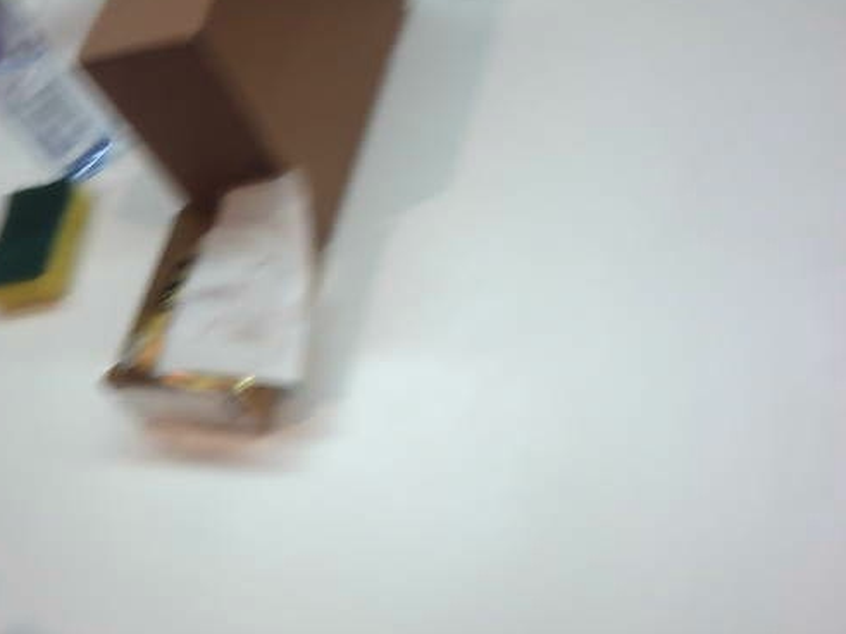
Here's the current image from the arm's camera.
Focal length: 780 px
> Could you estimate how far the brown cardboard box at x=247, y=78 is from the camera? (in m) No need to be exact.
Roughly 0.44 meters
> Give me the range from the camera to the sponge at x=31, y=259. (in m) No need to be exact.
Roughly 0.63 meters
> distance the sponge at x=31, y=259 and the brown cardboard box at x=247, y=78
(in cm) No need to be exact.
Roughly 27 centimeters
